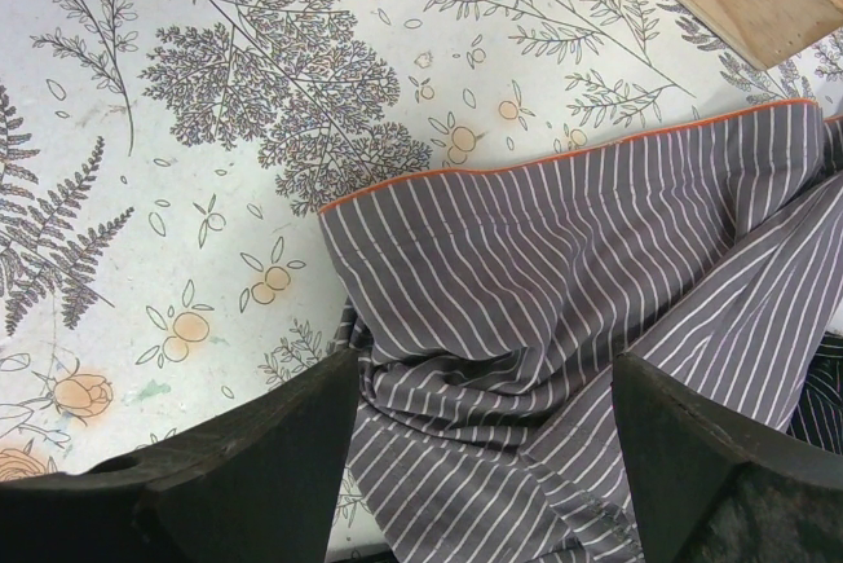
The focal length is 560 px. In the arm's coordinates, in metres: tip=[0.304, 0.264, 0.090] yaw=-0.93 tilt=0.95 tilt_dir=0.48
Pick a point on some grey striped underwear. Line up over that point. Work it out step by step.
Grey striped underwear: at (665, 245)
Going straight down, the gripper lands at: (453, 354)
Gap right in the picture ≈ 0.094 m
Gap up in the picture ≈ 0.044 m
Picture right, in the arm's axes = (cos(yaw), sin(yaw)) = (cos(-0.93), sin(-0.93)) = (0.598, -0.802)
Picture up, in the arm's axes = (-sin(yaw), cos(yaw)) = (0.802, 0.598)
Move = gap right · picture right + gap up · picture up = 0.094 · (0.598, -0.802) + 0.044 · (0.802, 0.598) = (0.091, -0.049) m
New position = tip + move = (0.304, 0.264) + (0.091, -0.049) = (0.395, 0.215) m
Distance to move = √(0.091² + (-0.049)²) = 0.103 m
Already lined up (within 0.02 m)? 0.103 ≥ 0.02, so no
